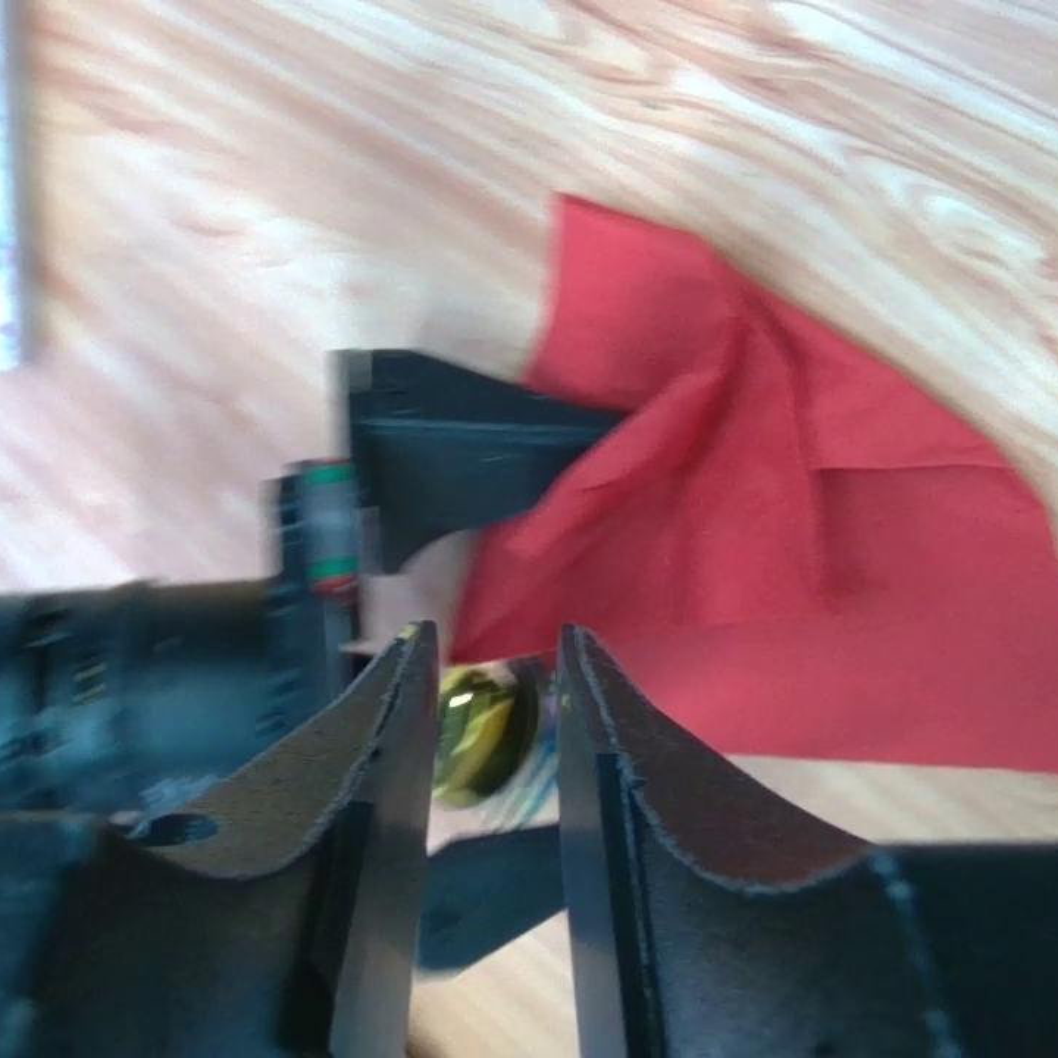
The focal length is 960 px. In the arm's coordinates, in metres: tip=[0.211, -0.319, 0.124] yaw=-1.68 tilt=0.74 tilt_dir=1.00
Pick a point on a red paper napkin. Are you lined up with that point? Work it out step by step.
Red paper napkin: at (788, 538)
Going straight down, the gripper lands at: (802, 426)
Error right in the picture ≈ 0.000 m
Error up in the picture ≈ -0.031 m
Picture right, in the arm's axes = (cos(yaw), sin(yaw)) = (cos(-1.68), sin(-1.68)) = (-0.109, -0.994)
Picture up, in the arm's axes = (-sin(yaw), cos(yaw)) = (0.994, -0.109)
Move = error right × picture right + error up × picture up = 0.000 × (-0.109, -0.994) + (-0.031) × (0.994, -0.109) = (-0.031, 0.003) m
Target = tip + move = (0.211, -0.319) + (-0.031, 0.003) = (0.180, -0.316) m
Length of the move = √((-0.031)² + 0.003²) = 0.031 m
Lined up (within 0.02 m)? 0.031 ≥ 0.02, so no
